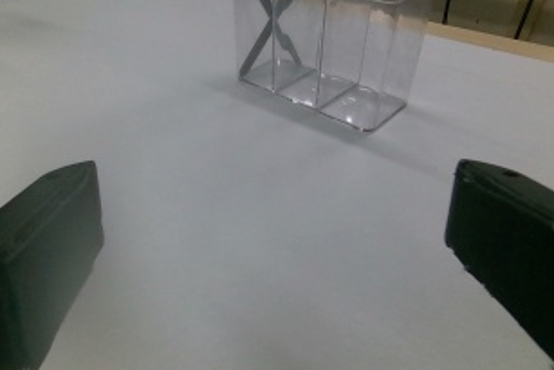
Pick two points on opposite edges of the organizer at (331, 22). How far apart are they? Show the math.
True span: about 13.0 cm
Opposite edges: (236, 23), (421, 44)
Span in the image = sqrt((421 - 236)^2 + (44 - 23)^2) = 186 px
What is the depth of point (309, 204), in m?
0.207
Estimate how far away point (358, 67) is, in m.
0.239
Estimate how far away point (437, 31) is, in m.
0.454
